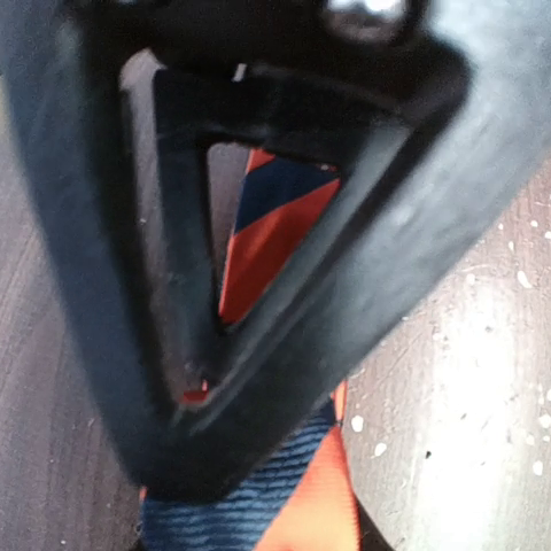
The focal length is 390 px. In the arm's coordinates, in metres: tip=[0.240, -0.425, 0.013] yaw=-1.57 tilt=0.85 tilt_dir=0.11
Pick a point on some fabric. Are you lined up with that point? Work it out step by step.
Fabric: pixel (295, 505)
Spot straight below the gripper: (261, 487)
Offset right in the picture ≈ 0.011 m
Offset up in the picture ≈ 0.000 m
Picture right, in the arm's axes = (cos(yaw), sin(yaw)) = (cos(-1.57), sin(-1.57)) = (0.001, -1.000)
Picture up, in the arm's axes = (-sin(yaw), cos(yaw)) = (1.000, 0.001)
Move = offset right × picture right + offset up × picture up = 0.011 × (0.001, -1.000) + 0.000 × (1.000, 0.001) = (0.000, -0.011) m
New position = tip + move = (0.240, -0.425) + (0.000, -0.011) = (0.240, -0.436) m
Length of the move = √(0.000² + (-0.011)²) = 0.011 m
Lined up (within 0.02 m)? 0.011 < 0.02, so yes
